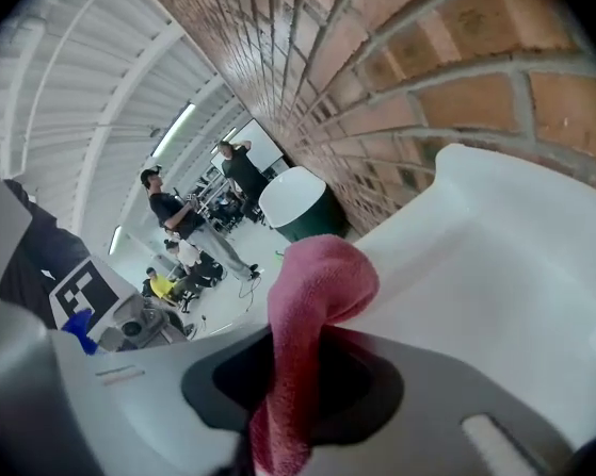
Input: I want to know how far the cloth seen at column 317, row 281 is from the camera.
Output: 0.088 meters
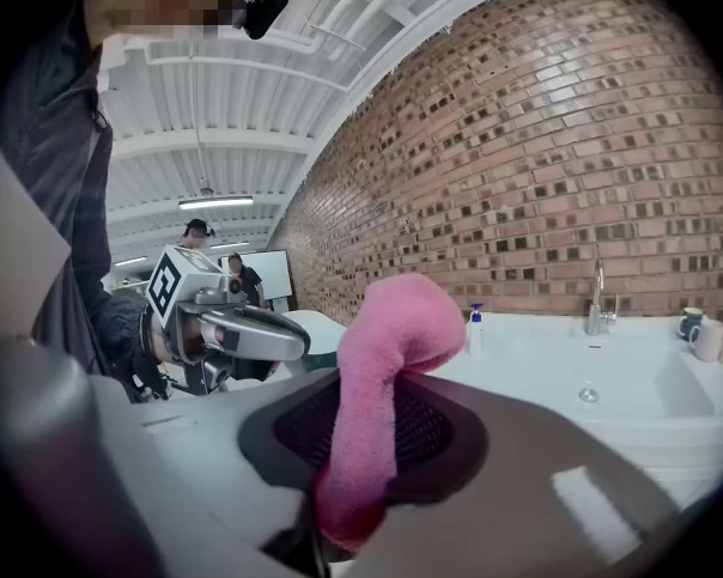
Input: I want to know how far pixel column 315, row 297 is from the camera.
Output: 2.462 meters
